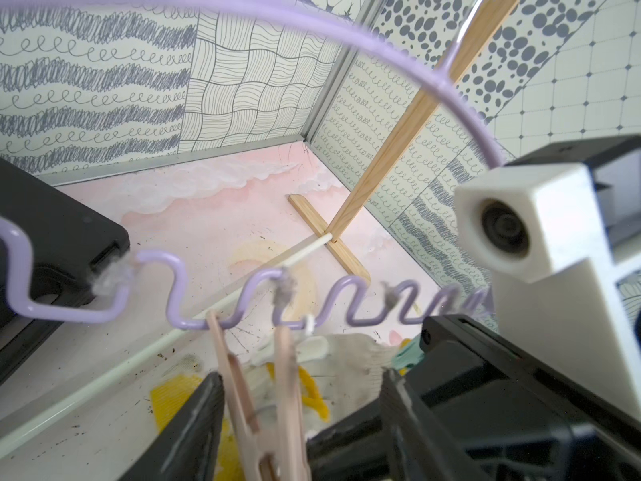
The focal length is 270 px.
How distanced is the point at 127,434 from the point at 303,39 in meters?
0.625

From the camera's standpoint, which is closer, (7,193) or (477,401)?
(477,401)

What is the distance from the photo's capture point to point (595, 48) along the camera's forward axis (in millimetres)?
439

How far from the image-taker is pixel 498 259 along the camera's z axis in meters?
0.102

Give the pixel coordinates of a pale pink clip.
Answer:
[288,393]

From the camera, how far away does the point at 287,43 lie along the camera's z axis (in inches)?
19.65

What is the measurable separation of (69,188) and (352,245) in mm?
468

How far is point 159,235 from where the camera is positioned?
364mm

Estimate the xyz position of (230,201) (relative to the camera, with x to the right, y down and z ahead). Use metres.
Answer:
(-0.161, -0.066, 0.469)

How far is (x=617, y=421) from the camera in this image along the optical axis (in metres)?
0.095

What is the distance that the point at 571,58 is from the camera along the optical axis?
1.499 feet

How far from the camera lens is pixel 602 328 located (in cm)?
9.2

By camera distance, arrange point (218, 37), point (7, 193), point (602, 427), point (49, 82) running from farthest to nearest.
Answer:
1. point (218, 37)
2. point (49, 82)
3. point (7, 193)
4. point (602, 427)

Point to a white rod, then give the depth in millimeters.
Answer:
[57, 411], 211 millimeters

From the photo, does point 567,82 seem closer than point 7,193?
No

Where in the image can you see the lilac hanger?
(93, 316)

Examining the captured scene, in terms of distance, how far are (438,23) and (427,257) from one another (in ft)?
1.565

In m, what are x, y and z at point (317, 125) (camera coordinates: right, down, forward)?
(-0.012, -0.306, 0.758)

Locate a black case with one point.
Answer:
(5, 249)

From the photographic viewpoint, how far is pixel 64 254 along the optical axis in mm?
238

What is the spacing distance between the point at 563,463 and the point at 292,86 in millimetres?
653
